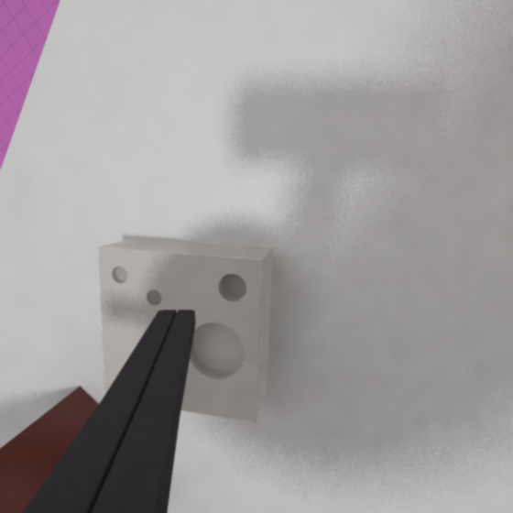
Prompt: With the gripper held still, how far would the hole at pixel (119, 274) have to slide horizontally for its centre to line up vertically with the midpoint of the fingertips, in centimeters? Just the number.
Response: 5

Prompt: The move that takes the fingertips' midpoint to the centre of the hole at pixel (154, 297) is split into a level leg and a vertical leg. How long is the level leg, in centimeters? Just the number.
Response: 3

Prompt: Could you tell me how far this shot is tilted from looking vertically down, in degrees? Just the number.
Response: 15

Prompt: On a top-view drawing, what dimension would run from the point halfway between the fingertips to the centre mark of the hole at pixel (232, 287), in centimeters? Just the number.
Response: 1

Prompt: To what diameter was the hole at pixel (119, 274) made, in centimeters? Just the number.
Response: 1

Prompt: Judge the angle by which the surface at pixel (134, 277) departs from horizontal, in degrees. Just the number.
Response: 0

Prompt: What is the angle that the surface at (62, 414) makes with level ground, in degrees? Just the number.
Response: 90

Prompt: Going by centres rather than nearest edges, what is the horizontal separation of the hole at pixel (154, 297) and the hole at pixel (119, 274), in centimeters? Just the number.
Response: 2

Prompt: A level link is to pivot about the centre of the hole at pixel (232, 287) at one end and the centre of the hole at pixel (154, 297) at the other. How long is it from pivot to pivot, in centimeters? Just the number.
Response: 4

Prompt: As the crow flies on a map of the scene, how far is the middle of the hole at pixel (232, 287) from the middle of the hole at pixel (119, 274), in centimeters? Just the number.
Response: 6

